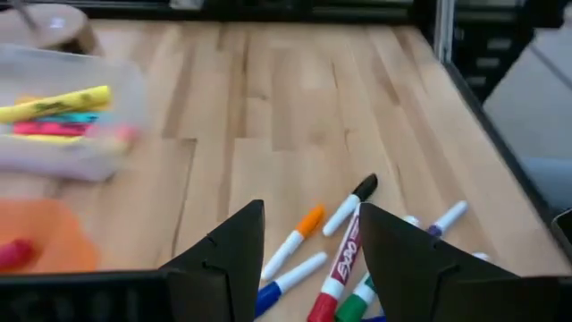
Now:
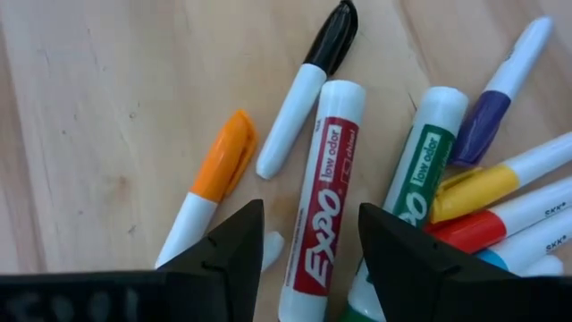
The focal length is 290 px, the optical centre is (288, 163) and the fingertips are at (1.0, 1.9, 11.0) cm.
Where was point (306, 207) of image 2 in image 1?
[342, 246]
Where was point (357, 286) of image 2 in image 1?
[359, 285]
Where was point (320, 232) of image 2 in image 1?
[346, 257]
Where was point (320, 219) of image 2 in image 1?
[347, 252]
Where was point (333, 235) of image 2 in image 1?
[351, 260]
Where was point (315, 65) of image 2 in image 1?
[356, 196]
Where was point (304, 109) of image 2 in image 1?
[348, 211]
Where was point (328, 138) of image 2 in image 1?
[356, 222]
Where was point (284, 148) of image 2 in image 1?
[336, 225]
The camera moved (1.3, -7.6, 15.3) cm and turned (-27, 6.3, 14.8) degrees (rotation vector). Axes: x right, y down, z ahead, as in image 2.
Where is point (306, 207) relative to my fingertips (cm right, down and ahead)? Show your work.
Match in image 1: (342, 246)
Lens distortion: small
Without the rotation = (342, 246) rotated by (27, -6.3, -14.8) degrees = (310, 96)
Shift in y = 96 - 207 = -111 px
Pixels from centre = 96 - 163 = -67 px
Depth = (focal length * move down - pixels from centre * move ahead) / shift = (290 * (-7.6) - (-67) * 15.3) / (-111) = (-2204 - (-1025.1)) / (-111) = -1178.9 / (-111) = 10.6 cm
Right of the camera = (x - centre x) * depth / focal length = (306 - 288) * 10.6 / 290 = 0.7 cm
Down from the camera = (y - centre y) * depth / focal length = (207 - 163) * 10.6 / 290 = 1.6 cm
Offset = (right, down, depth) - fingertips = (0.7, 1.6, 10.6) - (1.0, 1.9, 11.0) = (-0.3, -0.3, -0.4) cm
Between the fingers? yes
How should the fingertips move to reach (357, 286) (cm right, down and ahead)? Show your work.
Match in image 1: (359, 285)
Lens distortion: small
Without the rotation = (359, 285) rotated by (27, -6.3, -14.8) degrees = (332, 126)
Shift in y = 126 - 286 = -160 px
Pixels from centre = 126 - 163 = -37 px
Depth = (focal length * move down - pixels from centre * move ahead) / shift = (290 * (-7.6) - (-37) * 15.3) / (-160) = (-2204 - (-566.1)) / (-160) = -1637.9 / (-160) = 10.2 cm
Right of the camera = (x - centre x) * depth / focal length = (357 - 288) * 10.2 / 290 = 2.4 cm
Down from the camera = (y - centre y) * depth / focal length = (286 - 163) * 10.2 / 290 = 4.3 cm
Offset = (right, down, depth) - fingertips = (2.4, 4.3, 10.2) - (1.0, 1.9, 11.0) = (1.4, 2.4, -0.8) cm
Between the fingers? no
